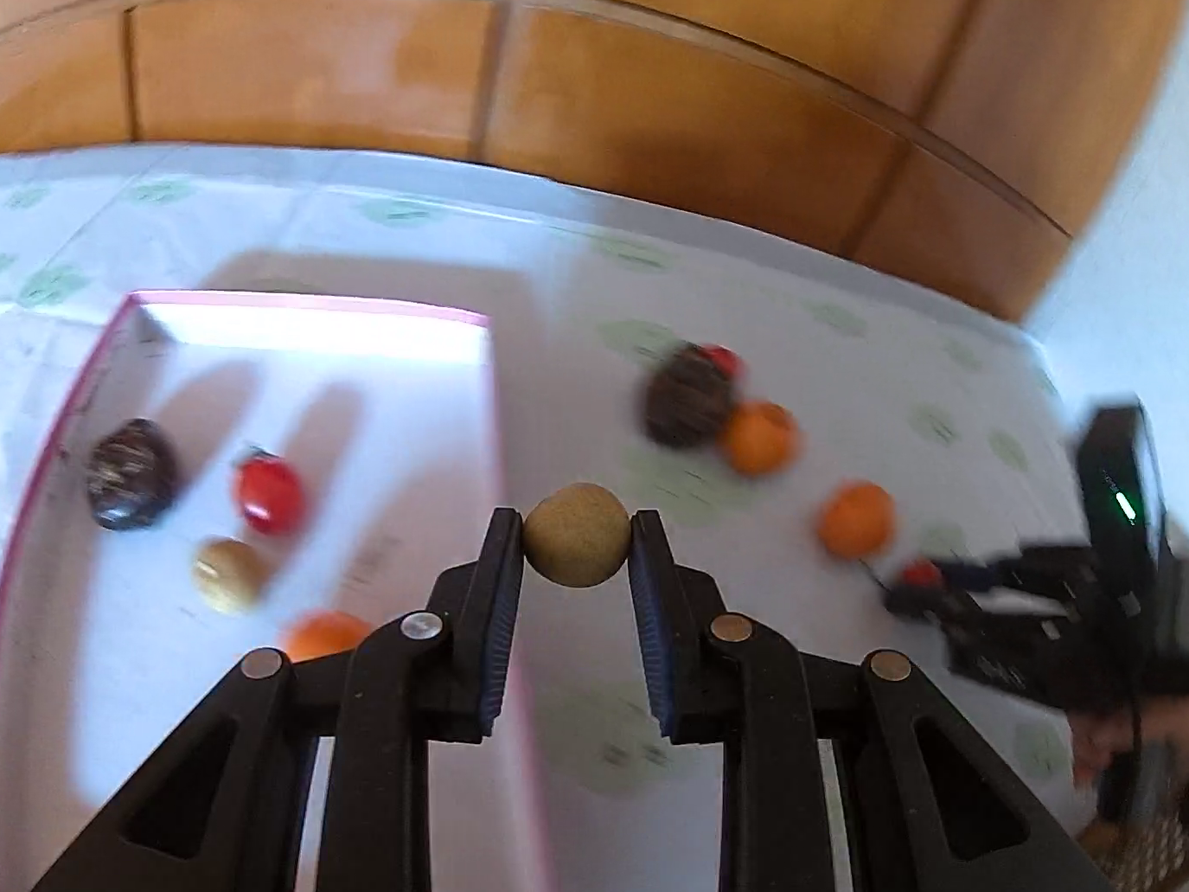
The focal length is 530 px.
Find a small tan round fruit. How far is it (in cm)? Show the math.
Position in the image: (578, 532)
Endpoints: (532, 567), (625, 507)
Span in the image = √((625 − 532)² + (567 − 507)²) = 111 px
Physical span ≈ 2.4 cm
Depth = focal length × physical span / span in the image = 530 × 2.4 / 111 = 11.5 cm
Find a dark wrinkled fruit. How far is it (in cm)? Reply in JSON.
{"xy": [132, 474], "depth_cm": 14.4}
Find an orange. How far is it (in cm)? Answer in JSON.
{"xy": [327, 634], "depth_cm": 13.3}
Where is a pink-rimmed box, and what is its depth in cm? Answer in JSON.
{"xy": [301, 301], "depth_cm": 22.4}
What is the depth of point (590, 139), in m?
0.429
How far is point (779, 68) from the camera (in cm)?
37.5
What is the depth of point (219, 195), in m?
0.313
